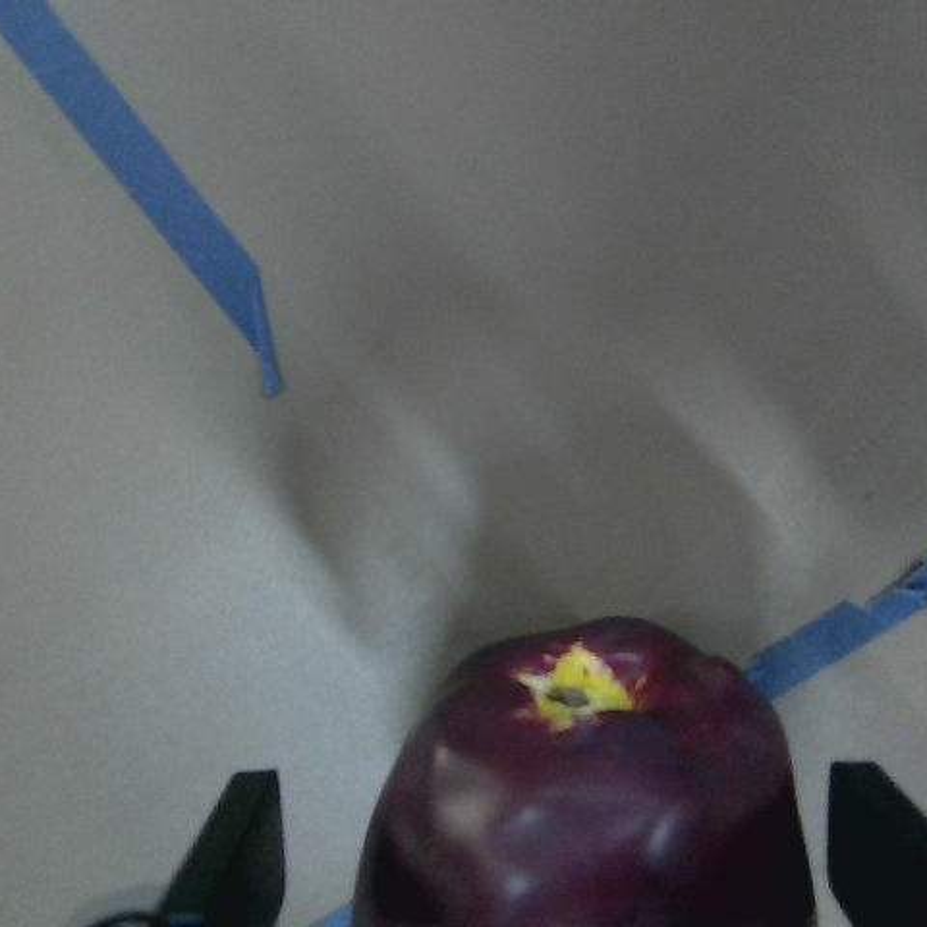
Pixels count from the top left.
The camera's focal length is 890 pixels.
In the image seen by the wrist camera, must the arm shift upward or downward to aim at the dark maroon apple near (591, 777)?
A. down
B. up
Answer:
B
